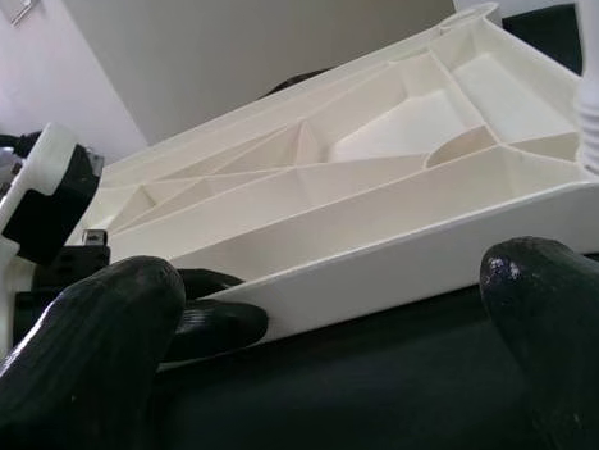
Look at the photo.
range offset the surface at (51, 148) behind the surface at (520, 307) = 10.2 centimeters
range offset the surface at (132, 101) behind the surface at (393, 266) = 78.0 centimeters
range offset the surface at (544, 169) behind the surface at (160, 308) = 11.6 centimeters
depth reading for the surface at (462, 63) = 38.9 centimeters
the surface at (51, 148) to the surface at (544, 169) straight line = 18.9 centimeters
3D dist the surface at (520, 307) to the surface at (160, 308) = 6.1 centimeters
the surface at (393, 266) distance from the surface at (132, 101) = 89.5 centimeters
